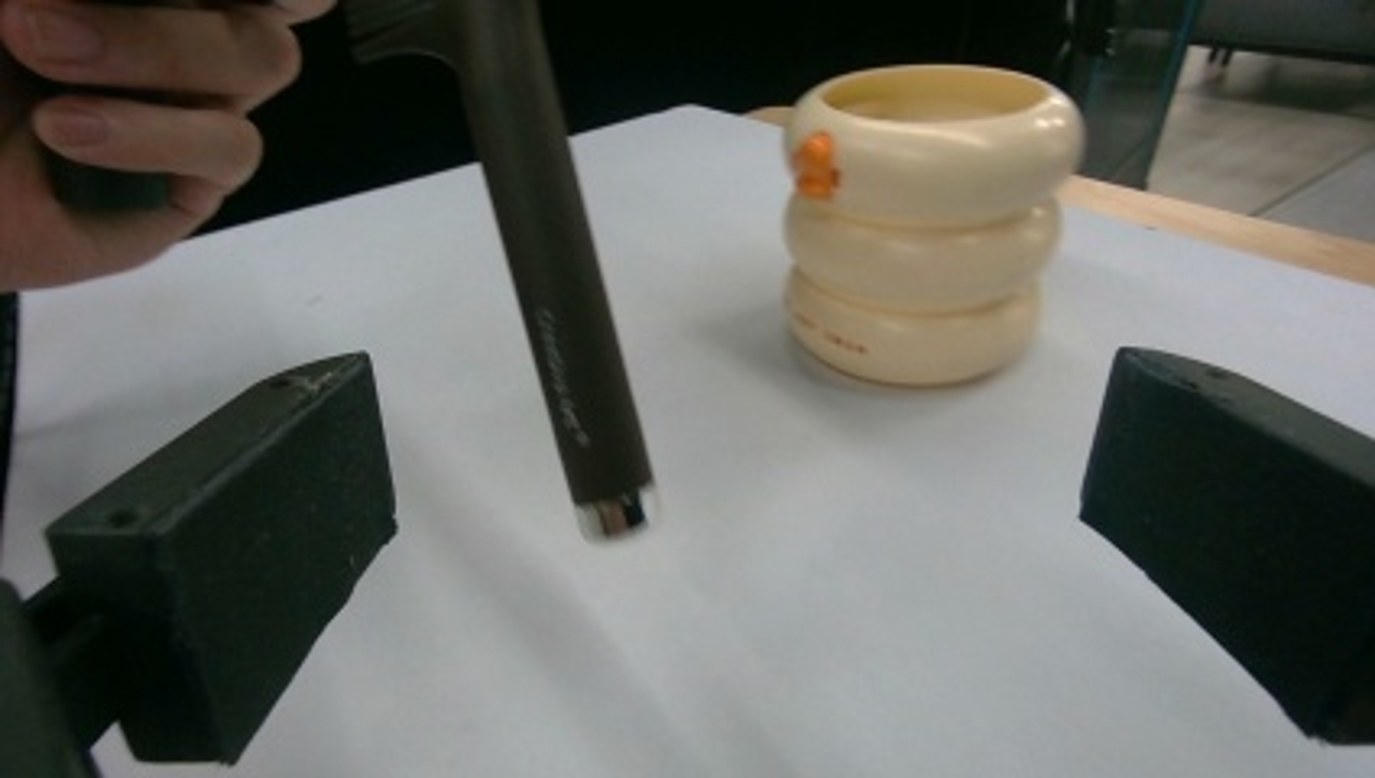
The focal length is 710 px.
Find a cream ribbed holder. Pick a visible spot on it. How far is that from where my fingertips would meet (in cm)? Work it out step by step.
Where the fingertips would meet: at (742, 429), depth ~ 11.2 cm
Cream ribbed holder: at (932, 150), depth ~ 21.8 cm
Ahead = object depth - fingertip depth = 21.8 - 11.2 = 10.6 cm
Right of the fingertips ~ 6.8 cm
Down from the fingertips ~ -8.0 cm
Straight-line distance = sqrt(ahead**2 + right**2 + down**2) = sqrt(10.6**2 + 6.8**2 + (-8.0)**2) = 14.9 cm
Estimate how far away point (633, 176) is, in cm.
49.5
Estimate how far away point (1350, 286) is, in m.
0.312
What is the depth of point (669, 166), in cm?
50.6
